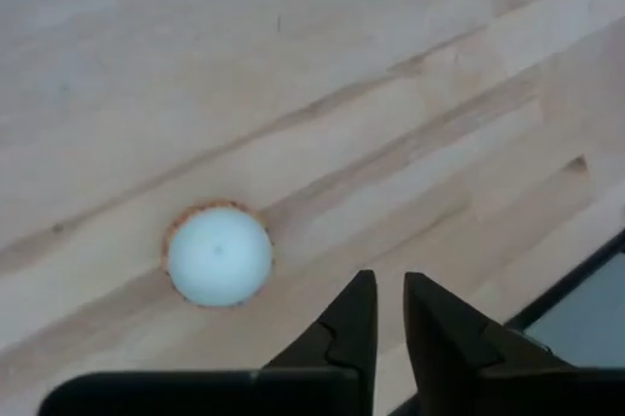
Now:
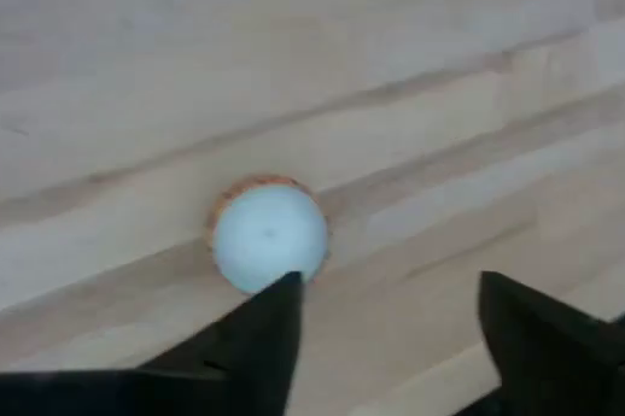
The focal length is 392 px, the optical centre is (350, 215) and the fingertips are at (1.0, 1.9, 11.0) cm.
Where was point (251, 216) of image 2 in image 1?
[197, 240]
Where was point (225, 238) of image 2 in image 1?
[178, 262]
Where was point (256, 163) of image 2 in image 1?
[199, 191]
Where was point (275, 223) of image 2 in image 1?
[220, 242]
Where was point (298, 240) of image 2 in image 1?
[242, 254]
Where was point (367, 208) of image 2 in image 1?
[308, 215]
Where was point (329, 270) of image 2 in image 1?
[280, 275]
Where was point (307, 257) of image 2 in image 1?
[253, 268]
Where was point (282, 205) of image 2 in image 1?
[224, 226]
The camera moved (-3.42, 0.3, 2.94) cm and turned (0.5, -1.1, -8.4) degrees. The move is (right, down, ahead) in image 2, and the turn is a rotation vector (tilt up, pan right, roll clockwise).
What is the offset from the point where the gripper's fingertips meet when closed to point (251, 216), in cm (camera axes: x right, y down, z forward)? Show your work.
Same point in image 1: (197, 240)
Lens distortion: small
Corrected for the turn = (197, 240) rotated by (-0.5, 1.1, 8.4) degrees = (203, 221)
Shift in x = 203 - 251 = -48 px
Pixels from centre = 203 - 350 = -147 px
Depth = (focal length · move right - pixels from centre · move ahead) / shift = (392 · (-3.42) - (-147) · 2.94) / (-48) = (-1340.64 - (-432.18)) / (-48) = -908.46 / (-48) = 18.9 cm
Right of the camera = (x - centre x) · depth / focal length = (251 - 350) · 18.9 / 392 = -4.8 cm
Down from the camera = (y - centre y) · depth / focal length = (216 - 215) · 18.9 / 392 = 0.0 cm
Offset = (right, down, depth) - fingertips = (-4.8, 0.0, 18.9) - (1.0, 1.9, 11.0) = (-5.8, -1.9, 7.9) cm
If I closed now, would that point be between the fingertips? no
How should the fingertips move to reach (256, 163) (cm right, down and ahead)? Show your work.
Same point in image 1: (199, 191)
Lens distortion: small
Corrected for the turn = (199, 191) rotated by (-0.5, 1.1, 8.4) degrees = (212, 173)
Shift in x = 212 - 256 = -44 px
Pixels from centre = 212 - 350 = -138 px
Depth = (focal length · move right - pixels from centre · move ahead) / shift = (392 · (-3.42) - (-138) · 2.94) / (-44) = (-1340.64 - (-405.72)) / (-44) = -934.92 / (-44) = 21.2 cm
Right of the camera = (x - centre x) · depth / focal length = (256 - 350) · 21.2 / 392 = -5.1 cm
Down from the camera = (y - centre y) · depth / focal length = (163 - 215) · 21.2 / 392 = -2.8 cm
Offset = (right, down, depth) - fingertips = (-5.1, -2.8, 21.2) - (1.0, 1.9, 11.0) = (-6.1, -4.7, 10.2) cm
If I closed now, would that point be between the fingertips? no
